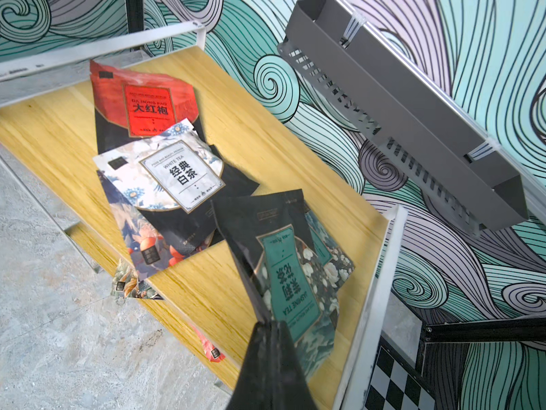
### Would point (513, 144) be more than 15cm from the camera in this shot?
yep

